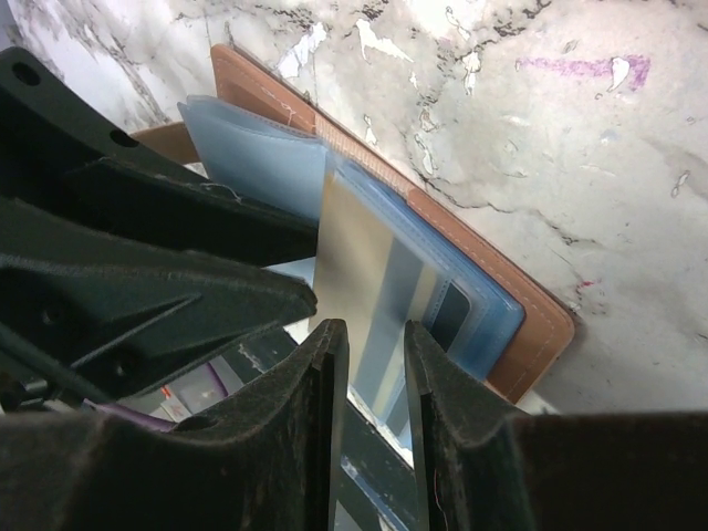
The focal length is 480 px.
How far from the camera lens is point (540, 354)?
0.400 ft

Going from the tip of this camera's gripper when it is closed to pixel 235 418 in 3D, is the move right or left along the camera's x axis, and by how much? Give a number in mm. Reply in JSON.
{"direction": "left", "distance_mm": 26}

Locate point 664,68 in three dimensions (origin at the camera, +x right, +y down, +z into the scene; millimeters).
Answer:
(52, -33, 75)

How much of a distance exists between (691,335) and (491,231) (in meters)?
0.050

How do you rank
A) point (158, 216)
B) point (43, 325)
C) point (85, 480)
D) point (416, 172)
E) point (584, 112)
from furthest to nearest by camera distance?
point (158, 216) > point (43, 325) > point (416, 172) > point (584, 112) > point (85, 480)

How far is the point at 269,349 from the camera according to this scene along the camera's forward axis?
31.0 cm

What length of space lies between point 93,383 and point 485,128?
149 mm

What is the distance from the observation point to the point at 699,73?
0.235 ft

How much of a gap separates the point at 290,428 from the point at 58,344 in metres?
0.120

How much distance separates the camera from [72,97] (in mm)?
172

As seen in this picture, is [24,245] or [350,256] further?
[350,256]

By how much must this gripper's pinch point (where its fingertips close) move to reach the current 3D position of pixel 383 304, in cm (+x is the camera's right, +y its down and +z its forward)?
(0.3, -0.6, 1.6)

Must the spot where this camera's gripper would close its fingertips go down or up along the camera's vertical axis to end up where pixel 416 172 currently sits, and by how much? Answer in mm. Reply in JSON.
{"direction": "up", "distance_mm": 46}

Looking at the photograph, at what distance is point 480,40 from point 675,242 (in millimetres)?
57

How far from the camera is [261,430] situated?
0.066 meters

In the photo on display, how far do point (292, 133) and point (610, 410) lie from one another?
0.131m

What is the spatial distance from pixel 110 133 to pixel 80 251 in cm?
5.3

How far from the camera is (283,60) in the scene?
6.32 inches

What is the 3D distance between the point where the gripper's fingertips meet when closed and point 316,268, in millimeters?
48

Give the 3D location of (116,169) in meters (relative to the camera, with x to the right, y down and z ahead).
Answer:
(-0.079, -0.032, 0.167)

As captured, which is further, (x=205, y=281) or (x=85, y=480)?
(x=205, y=281)

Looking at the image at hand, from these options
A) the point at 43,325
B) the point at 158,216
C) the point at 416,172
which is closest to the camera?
the point at 416,172

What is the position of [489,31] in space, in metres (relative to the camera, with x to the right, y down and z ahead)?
(0.028, -0.049, 0.098)

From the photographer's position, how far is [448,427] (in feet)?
0.218

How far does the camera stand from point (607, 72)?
8.3 centimetres

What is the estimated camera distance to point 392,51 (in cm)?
12.1

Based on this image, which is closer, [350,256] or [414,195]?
[414,195]
